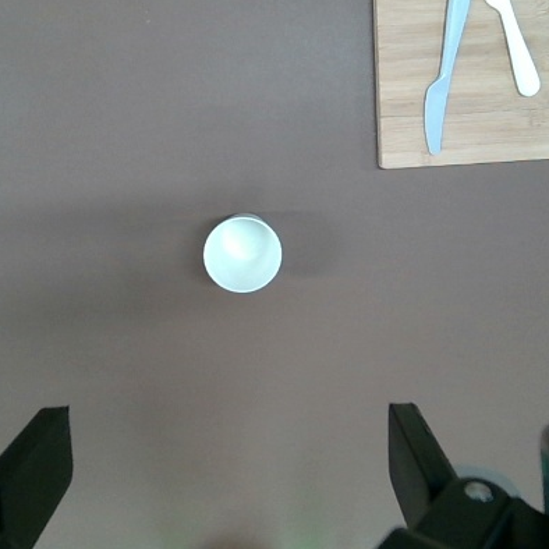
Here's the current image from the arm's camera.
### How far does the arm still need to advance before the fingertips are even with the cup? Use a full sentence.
To be level with the cup, the gripper must still advance 42.2 cm.

